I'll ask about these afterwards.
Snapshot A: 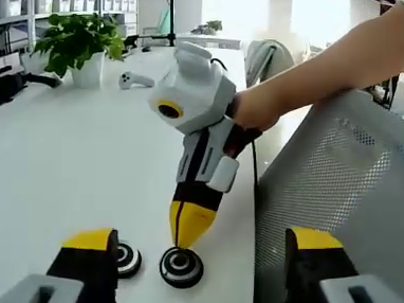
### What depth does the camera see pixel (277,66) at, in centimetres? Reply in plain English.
Looks like 80.1 cm.

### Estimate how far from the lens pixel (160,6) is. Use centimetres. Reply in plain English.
Pixel (160,6) sits about 456.3 cm away.

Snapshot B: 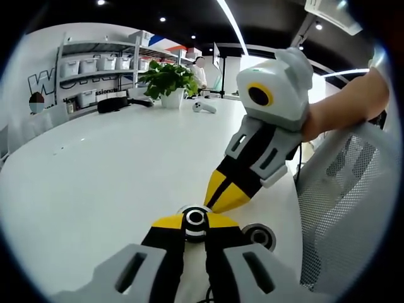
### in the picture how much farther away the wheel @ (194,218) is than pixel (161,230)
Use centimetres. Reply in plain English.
Depth difference is 4.1 cm.

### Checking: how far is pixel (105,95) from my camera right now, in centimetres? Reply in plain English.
Looks like 176.1 cm.

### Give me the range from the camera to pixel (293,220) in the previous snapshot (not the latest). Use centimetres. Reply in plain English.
About 25.7 cm.

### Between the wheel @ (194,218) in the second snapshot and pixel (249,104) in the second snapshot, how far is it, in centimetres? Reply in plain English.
Approximately 13.2 cm.

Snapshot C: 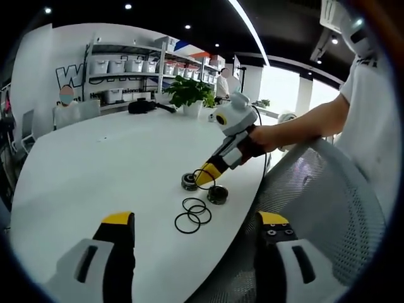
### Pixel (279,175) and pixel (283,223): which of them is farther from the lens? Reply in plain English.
That's pixel (279,175).

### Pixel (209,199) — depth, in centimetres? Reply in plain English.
Depth: 25.7 cm.

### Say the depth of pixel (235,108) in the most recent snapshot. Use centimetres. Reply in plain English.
Around 24.0 cm.

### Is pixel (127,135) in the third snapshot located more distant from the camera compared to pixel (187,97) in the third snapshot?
no

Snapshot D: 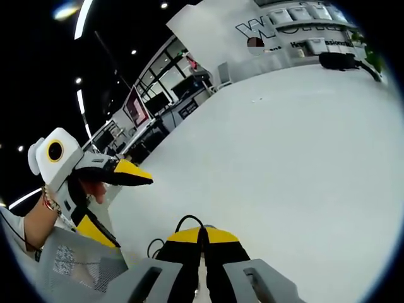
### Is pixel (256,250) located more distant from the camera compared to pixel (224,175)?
no

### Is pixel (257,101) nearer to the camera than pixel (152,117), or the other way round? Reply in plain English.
It looks like pixel (257,101) is nearer.

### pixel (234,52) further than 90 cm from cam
yes

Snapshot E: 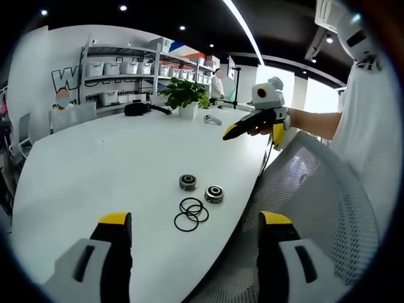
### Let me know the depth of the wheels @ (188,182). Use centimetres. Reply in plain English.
Depth: 29.3 cm.

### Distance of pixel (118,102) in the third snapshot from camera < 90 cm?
no

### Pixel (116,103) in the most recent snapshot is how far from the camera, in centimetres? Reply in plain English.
Approximately 190.5 cm.

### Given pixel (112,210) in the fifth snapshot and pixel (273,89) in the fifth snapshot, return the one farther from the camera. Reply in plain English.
Pixel (273,89) in the fifth snapshot is the farther one.

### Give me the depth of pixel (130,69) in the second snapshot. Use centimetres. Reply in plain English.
Close to 187.6 cm.

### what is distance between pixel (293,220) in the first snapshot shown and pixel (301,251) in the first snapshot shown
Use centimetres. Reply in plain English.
roughly 19.2 cm

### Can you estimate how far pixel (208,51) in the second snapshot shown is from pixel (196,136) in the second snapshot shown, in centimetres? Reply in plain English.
Close to 596.3 cm.

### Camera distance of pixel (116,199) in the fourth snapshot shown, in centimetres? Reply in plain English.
Roughly 44.9 cm from the viewpoint.

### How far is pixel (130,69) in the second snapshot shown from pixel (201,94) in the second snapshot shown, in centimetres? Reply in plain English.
Straight line: 148.1 cm.

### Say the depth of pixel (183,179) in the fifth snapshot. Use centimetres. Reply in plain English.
I'd say 29.9 cm.

